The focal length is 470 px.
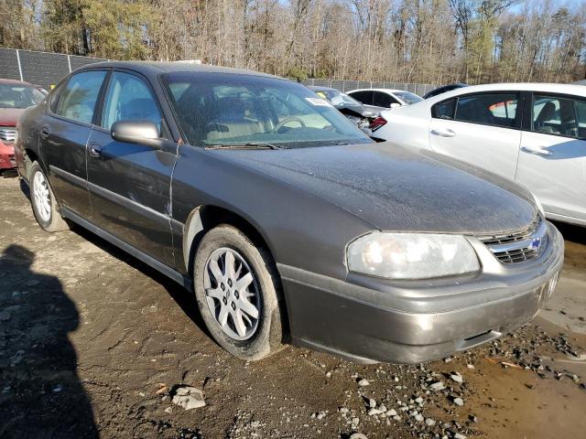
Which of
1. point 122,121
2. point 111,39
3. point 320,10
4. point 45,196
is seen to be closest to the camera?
point 122,121

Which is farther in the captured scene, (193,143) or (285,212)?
(193,143)

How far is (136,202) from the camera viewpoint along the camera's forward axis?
2959 millimetres

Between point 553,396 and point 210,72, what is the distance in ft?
9.38

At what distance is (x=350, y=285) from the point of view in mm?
1970

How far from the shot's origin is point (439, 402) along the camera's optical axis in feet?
7.44

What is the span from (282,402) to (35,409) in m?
1.12

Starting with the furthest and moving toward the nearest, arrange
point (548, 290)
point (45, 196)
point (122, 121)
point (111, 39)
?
point (111, 39), point (45, 196), point (122, 121), point (548, 290)

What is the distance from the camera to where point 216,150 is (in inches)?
104

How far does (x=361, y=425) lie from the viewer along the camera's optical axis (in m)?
2.10

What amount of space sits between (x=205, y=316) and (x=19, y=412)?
0.98 m

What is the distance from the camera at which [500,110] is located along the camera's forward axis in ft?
16.1

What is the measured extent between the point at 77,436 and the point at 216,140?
1.66 m

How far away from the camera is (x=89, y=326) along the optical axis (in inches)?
112

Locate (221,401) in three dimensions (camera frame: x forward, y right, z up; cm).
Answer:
(222, -34, -86)

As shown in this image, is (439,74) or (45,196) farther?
(439,74)

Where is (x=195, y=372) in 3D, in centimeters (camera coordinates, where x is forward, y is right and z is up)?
(243, -51, -80)

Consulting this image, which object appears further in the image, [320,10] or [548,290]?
[320,10]

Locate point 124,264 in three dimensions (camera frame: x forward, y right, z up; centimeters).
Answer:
(378, -136, -37)

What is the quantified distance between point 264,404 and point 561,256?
1.80 m

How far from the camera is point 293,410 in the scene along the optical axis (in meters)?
2.18

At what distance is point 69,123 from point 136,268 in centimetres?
129

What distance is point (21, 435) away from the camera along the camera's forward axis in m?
1.95
